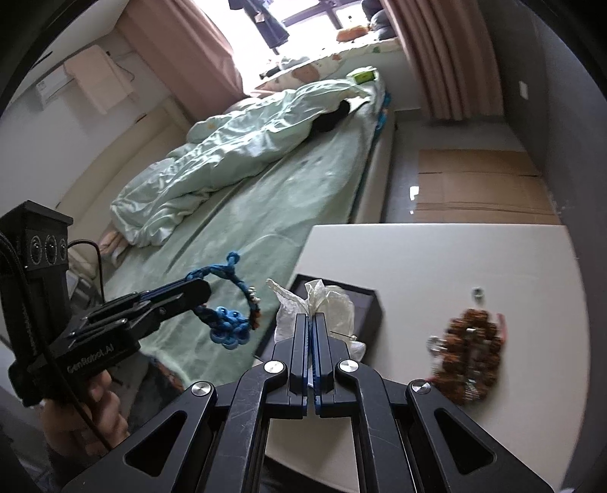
Is the point at (x=191, y=365) located more distant from the camera compared to the point at (x=135, y=105)?
No.

What's the distance to the point at (x=270, y=394) from the camera position (m)? No need to be exact.
0.07 metres.

Which sits in front relative to the camera, the point at (x=279, y=358) or the point at (x=239, y=399)?
The point at (x=239, y=399).

Camera-to-point at (x=480, y=122) range (m)? No need to be exact.
1.02 metres.

Say the depth of the point at (x=140, y=114). [m] No need to be exact.
1.54 metres.

